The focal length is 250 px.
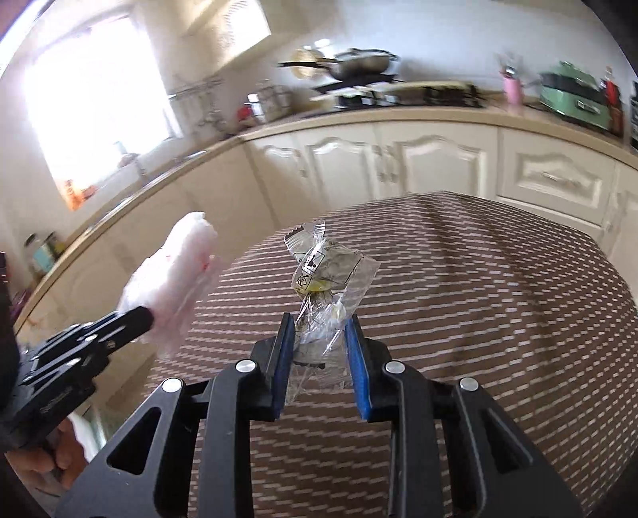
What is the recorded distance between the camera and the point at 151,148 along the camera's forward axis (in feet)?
4.220

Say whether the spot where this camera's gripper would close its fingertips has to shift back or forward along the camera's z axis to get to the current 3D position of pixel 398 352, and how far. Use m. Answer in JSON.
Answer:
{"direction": "forward", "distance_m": 0.048}

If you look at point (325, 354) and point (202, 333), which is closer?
point (325, 354)

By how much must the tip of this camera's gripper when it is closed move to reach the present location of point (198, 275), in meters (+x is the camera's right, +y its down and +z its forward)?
(-0.083, -0.027, 0.027)

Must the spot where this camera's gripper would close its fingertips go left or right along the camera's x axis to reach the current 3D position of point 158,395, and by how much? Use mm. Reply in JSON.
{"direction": "left", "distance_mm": 52}

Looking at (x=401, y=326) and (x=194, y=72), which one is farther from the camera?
(x=194, y=72)

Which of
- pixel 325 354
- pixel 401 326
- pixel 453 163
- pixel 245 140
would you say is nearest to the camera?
pixel 325 354

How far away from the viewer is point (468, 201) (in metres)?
0.303

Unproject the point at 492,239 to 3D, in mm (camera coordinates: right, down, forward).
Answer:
(205, -25, 234)

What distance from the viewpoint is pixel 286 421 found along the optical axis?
15.7cm

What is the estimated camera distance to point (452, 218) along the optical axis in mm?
285

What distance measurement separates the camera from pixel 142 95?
1134mm

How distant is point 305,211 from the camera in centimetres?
129.9

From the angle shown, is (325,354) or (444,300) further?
(444,300)

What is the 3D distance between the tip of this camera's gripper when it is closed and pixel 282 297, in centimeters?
14.2

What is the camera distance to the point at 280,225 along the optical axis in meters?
1.566

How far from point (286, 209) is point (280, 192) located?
114mm

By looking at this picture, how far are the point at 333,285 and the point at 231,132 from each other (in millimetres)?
1932

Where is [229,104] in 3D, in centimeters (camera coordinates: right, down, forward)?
(-68.1, -120.6, 154.5)

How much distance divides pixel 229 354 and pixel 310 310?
14.2 cm

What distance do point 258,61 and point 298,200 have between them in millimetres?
1211

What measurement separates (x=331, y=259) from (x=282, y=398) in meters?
0.079

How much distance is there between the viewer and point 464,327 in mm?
172

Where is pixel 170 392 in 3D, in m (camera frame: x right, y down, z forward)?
(-0.047, 0.042, 0.061)

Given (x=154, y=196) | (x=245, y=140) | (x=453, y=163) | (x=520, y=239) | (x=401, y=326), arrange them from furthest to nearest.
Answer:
1. (x=245, y=140)
2. (x=154, y=196)
3. (x=453, y=163)
4. (x=520, y=239)
5. (x=401, y=326)

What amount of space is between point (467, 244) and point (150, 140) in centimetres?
193.9

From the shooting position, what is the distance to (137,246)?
0.929 m
